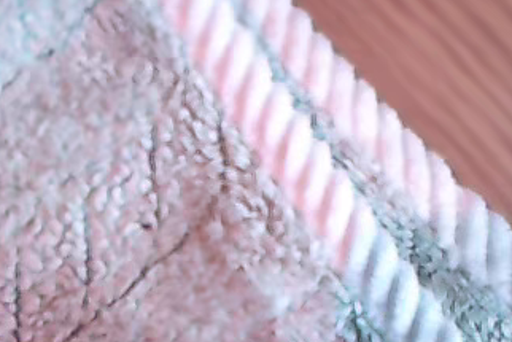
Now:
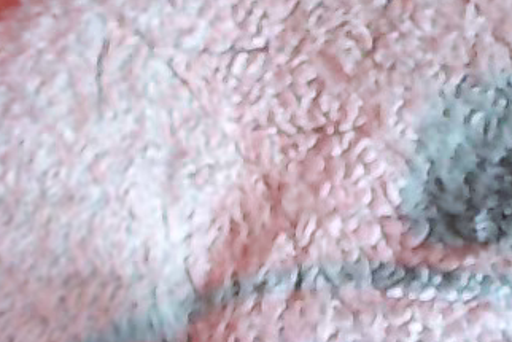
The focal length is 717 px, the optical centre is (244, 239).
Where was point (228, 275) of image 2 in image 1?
out of view
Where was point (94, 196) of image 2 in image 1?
out of view
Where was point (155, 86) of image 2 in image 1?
out of view
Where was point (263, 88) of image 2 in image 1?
out of view
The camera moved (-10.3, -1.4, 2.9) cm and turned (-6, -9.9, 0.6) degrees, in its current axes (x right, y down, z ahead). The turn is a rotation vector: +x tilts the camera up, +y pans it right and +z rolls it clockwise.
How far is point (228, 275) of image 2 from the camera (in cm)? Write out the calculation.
Match in image 1: out of view, so can't triangulate
Depth by eye: about 12.2 cm
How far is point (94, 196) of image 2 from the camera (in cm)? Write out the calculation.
Match in image 1: out of view, so can't triangulate
Depth by eye: about 12.4 cm
